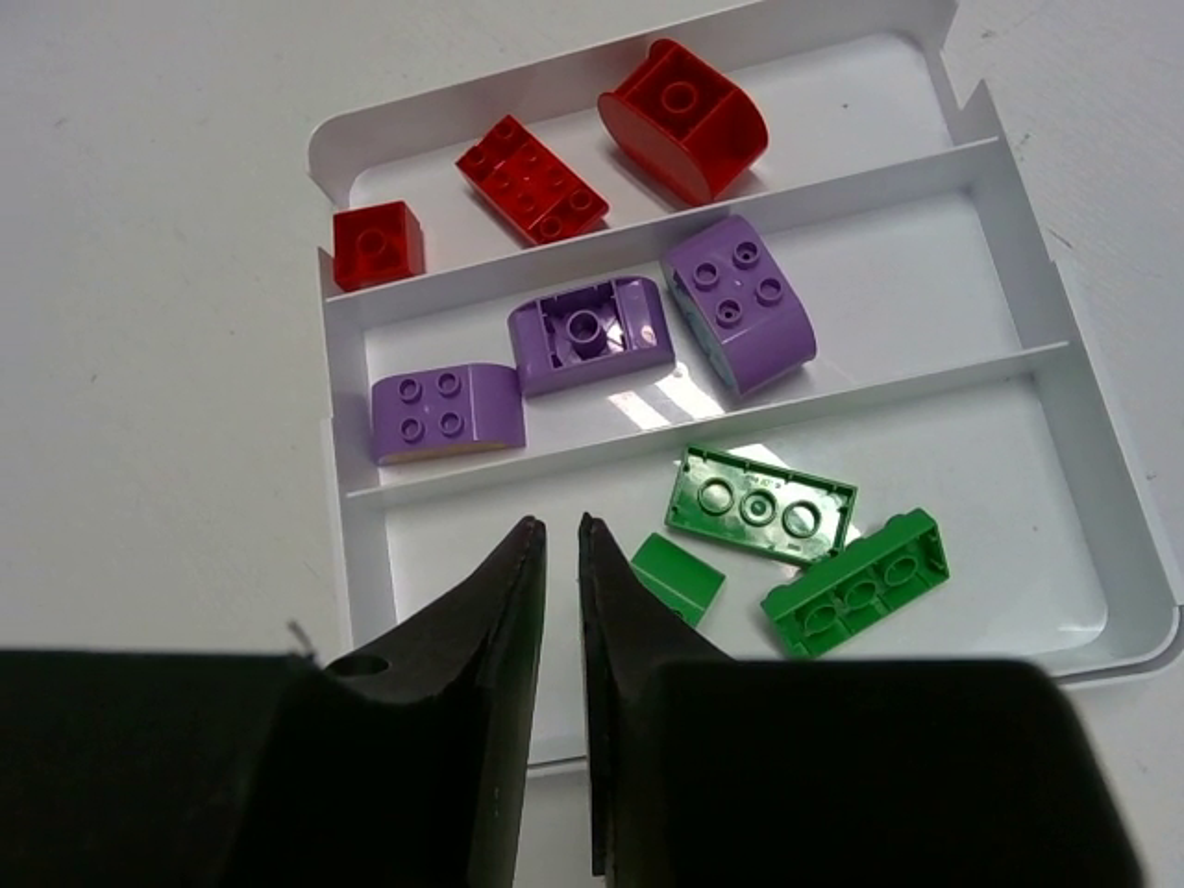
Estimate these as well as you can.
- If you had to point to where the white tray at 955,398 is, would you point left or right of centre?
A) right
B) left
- A
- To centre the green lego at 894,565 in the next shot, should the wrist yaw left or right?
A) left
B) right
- B
